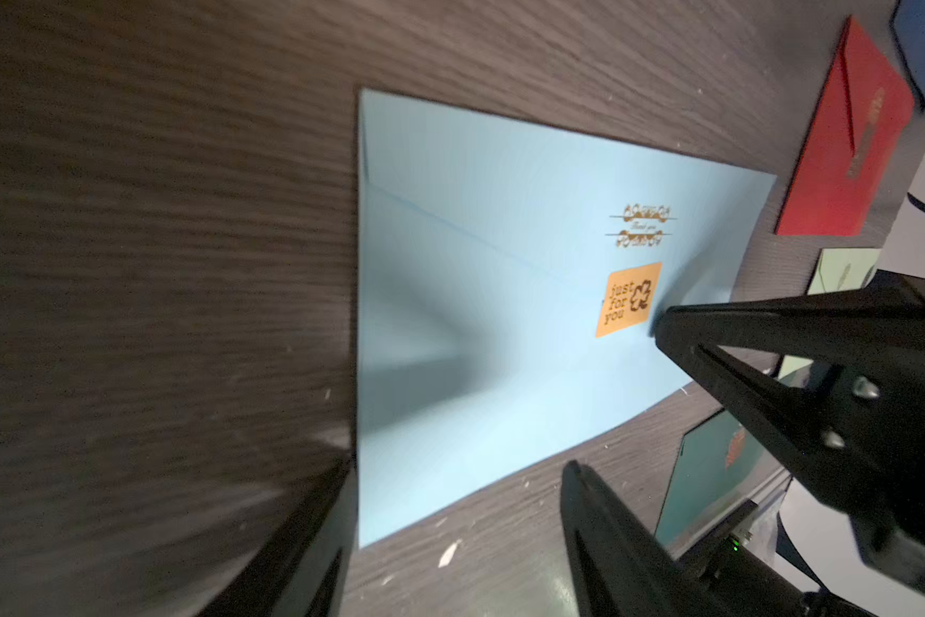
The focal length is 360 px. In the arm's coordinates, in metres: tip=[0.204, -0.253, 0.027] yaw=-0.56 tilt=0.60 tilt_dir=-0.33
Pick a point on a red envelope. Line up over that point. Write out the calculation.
Red envelope: at (866, 104)
Going straight down, the gripper lands at: (422, 451)
Gap right in the picture ≈ 0.334 m
Gap up in the picture ≈ 0.108 m
Picture right, in the arm's axes = (cos(yaw), sin(yaw)) = (cos(-0.56), sin(-0.56)) = (0.847, -0.531)
Picture up, in the arm's axes = (-sin(yaw), cos(yaw)) = (0.531, 0.847)
Move = gap right * picture right + gap up * picture up = 0.334 * (0.847, -0.531) + 0.108 * (0.531, 0.847) = (0.340, -0.086) m
Target = tip + move = (0.204, -0.253) + (0.340, -0.086) = (0.544, -0.339) m
Length of the move = sqrt(0.340^2 + (-0.086)^2) = 0.351 m
Lined up before moving (within 0.02 m)? 0.351 >= 0.02, so no
